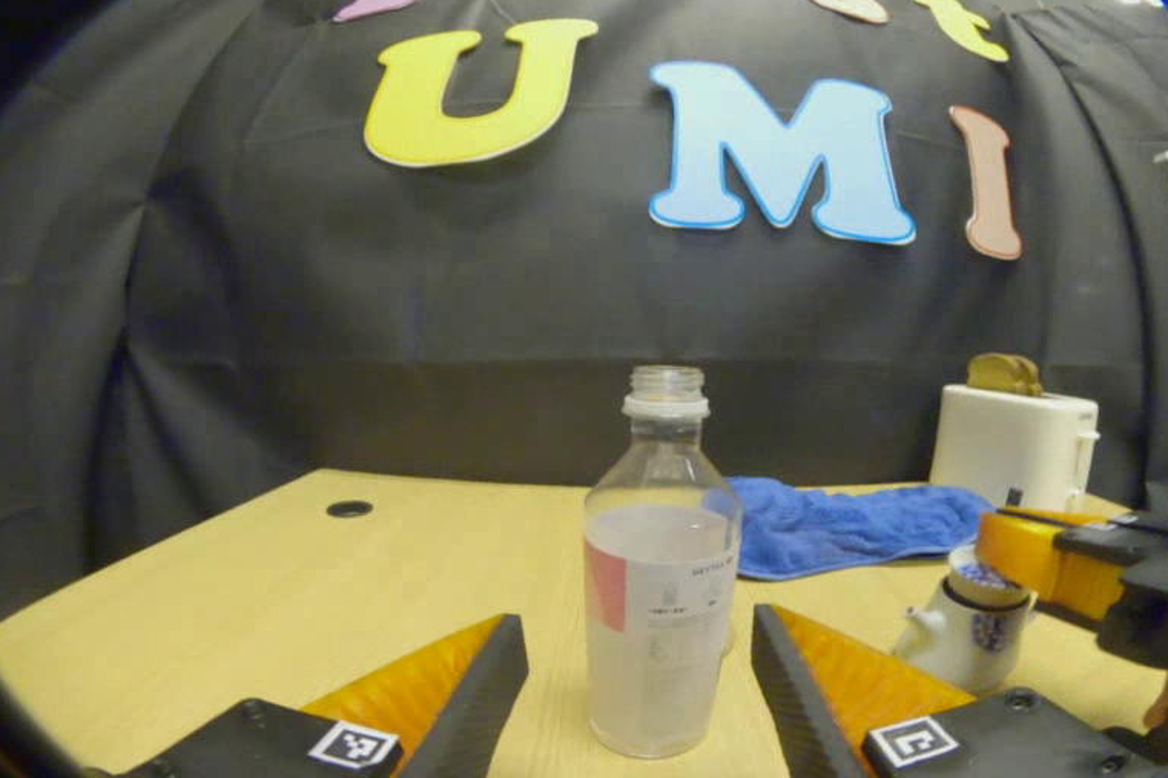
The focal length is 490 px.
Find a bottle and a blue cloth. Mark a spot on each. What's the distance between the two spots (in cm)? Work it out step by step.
Bottle: pixel (660, 507), depth ~ 15.9 cm
Blue cloth: pixel (811, 530), depth ~ 44.7 cm
Gap in the image plane ~ 19.8 cm
Depth gap = 44.7 - 15.9 = 28.8 cm
Total distance = sqrt(gap in the image plane**2 + depth gap**2) = sqrt(19.8**2 + 28.8**2) = 34.9 cm
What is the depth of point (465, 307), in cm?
62.8
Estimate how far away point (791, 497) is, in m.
0.483
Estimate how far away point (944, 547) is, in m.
0.396
